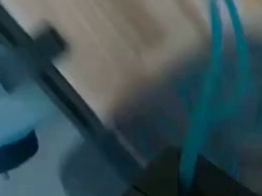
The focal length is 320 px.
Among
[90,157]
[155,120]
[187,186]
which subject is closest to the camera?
[187,186]

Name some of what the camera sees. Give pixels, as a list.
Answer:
- grey-blue band (209,92)

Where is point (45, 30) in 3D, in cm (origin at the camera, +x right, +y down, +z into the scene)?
(-6.0, -4.8, 23.0)

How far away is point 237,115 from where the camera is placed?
0.234 m

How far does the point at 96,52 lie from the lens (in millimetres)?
234

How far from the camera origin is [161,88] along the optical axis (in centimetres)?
23.6

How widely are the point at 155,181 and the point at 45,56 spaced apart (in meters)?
0.175

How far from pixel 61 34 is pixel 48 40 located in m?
0.010

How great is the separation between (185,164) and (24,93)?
7.51 inches

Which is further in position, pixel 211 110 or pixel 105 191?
pixel 105 191

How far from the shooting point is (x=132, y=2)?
0.216 m

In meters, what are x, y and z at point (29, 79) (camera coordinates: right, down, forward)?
(-0.075, -0.013, 0.242)

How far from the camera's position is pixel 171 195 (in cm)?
7.0

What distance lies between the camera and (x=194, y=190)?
0.080 metres

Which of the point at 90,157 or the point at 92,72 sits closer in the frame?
the point at 92,72

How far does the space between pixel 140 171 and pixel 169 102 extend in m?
0.067

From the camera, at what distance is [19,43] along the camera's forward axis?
0.233m

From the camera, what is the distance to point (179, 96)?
23.6 centimetres
